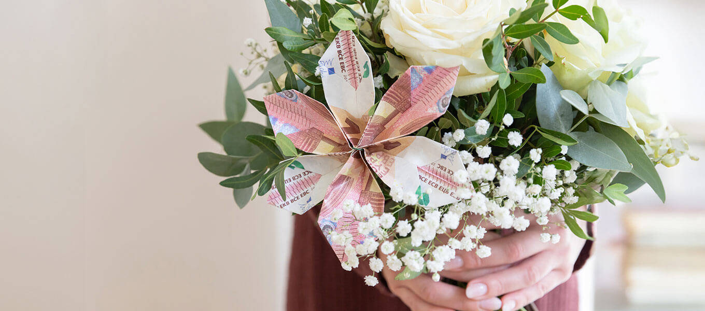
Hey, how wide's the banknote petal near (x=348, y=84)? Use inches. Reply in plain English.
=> The banknote petal near (x=348, y=84) measures 1.1 in across.
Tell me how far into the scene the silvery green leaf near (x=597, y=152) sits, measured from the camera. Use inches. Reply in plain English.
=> The camera is separated from the silvery green leaf near (x=597, y=152) by 12.4 in.
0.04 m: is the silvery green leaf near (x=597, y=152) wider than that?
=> no
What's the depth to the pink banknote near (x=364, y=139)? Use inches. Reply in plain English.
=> Along the camera's viewing axis, the pink banknote near (x=364, y=139) is 12.8 in out.
